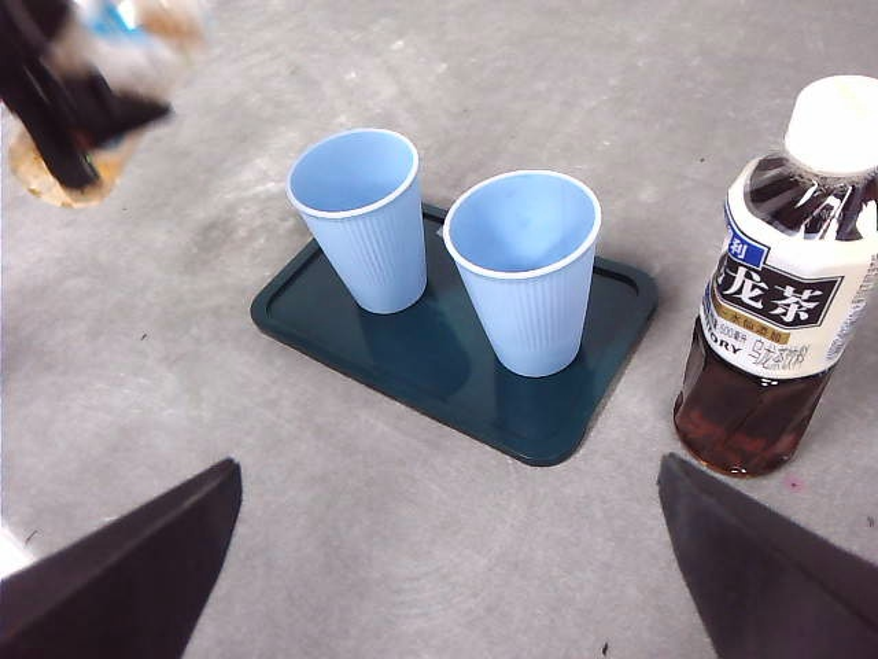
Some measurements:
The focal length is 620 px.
> Quick one: fingertip distance to the tray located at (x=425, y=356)? Roughly is fine. Spell it out.
Two hundred ninety-nine millimetres.
> gripper to the dark bottle: go left or go right?
Right.
> I'd like to know the vertical offset, gripper frame, from my fingers' line to the dark bottle. Roughly is fine. Spell it out.
Up: eight millimetres.
> Still short of the dark bottle after the jaws advance 200 millimetres straight ahead? Answer yes or no.
No.
